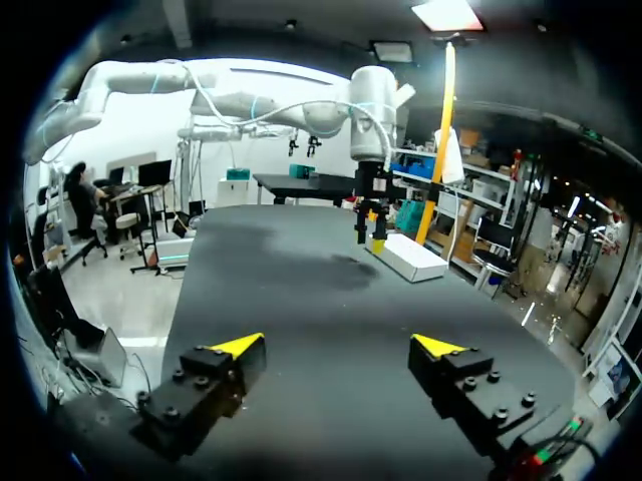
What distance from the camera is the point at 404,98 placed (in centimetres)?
94.2

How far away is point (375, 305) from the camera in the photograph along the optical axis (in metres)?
0.38

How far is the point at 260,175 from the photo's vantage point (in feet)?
7.01

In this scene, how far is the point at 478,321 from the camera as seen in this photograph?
1.208 feet

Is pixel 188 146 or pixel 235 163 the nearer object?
pixel 188 146

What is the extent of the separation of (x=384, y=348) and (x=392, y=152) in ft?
1.20

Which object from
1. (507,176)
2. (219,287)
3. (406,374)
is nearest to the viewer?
(406,374)

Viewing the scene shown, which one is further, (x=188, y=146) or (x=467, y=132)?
(x=467, y=132)

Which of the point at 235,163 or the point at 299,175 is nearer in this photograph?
the point at 299,175

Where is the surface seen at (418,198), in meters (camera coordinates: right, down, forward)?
(1.252, -0.880, 2.907)

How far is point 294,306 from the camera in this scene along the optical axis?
0.34 meters

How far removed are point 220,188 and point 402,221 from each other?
2.63 metres

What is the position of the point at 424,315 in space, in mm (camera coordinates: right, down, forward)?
(173, 112, 372)

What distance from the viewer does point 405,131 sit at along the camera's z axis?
129.82 inches

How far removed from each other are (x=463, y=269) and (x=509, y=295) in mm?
927

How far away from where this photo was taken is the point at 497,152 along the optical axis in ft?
5.79

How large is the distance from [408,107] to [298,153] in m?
2.30

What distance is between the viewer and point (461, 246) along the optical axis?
245.5cm

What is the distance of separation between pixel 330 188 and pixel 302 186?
0.22 metres

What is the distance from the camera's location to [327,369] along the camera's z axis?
23.7 cm

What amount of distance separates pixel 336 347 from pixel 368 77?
52.2cm

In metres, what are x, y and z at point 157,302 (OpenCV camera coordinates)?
(-1.310, 0.330, 1.112)

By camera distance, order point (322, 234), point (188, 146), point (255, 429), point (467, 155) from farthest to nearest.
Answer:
1. point (467, 155)
2. point (188, 146)
3. point (322, 234)
4. point (255, 429)
